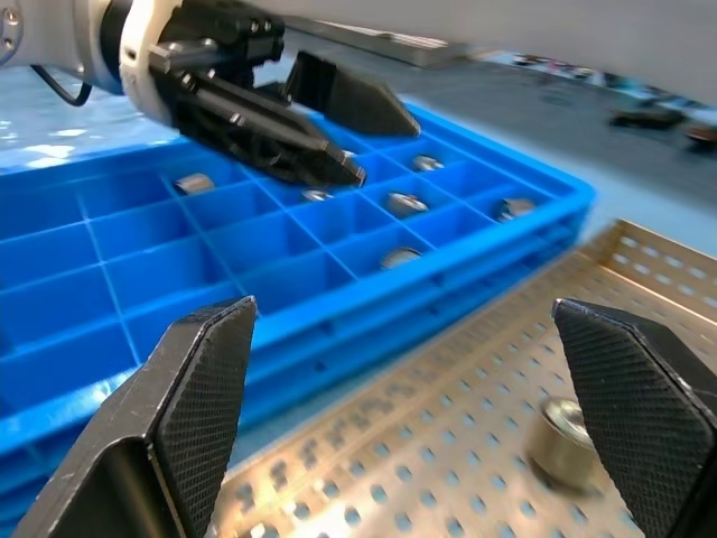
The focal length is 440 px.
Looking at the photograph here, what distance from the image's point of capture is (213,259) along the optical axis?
0.24 m

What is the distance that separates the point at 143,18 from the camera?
173 mm

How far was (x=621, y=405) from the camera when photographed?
77 millimetres

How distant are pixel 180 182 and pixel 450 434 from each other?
9.38 inches

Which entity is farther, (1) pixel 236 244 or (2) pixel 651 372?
(1) pixel 236 244

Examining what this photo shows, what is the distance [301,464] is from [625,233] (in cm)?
26.0

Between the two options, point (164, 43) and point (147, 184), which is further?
point (147, 184)

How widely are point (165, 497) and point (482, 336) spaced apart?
210 millimetres

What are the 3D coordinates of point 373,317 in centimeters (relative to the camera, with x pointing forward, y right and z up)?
(19.9, 1.1, -2.2)

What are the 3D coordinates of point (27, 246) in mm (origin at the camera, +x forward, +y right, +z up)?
(238, -176, 13)

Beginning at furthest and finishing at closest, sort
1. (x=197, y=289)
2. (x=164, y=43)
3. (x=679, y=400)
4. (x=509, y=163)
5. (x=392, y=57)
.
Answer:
(x=392, y=57) → (x=509, y=163) → (x=197, y=289) → (x=164, y=43) → (x=679, y=400)

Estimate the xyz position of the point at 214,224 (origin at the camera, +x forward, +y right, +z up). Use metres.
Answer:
(0.289, -0.089, 0.030)

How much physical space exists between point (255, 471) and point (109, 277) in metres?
0.12

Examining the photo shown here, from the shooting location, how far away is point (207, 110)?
0.554 feet

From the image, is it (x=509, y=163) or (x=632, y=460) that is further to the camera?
(x=509, y=163)

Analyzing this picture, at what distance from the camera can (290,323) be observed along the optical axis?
170 mm

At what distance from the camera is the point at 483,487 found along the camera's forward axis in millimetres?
183

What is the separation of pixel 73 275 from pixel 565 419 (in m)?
0.24

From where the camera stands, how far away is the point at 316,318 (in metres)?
0.17

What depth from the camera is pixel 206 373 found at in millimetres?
72

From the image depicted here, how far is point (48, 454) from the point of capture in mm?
141

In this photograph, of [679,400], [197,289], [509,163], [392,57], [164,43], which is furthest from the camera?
[392,57]

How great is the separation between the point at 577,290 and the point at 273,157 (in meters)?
0.22
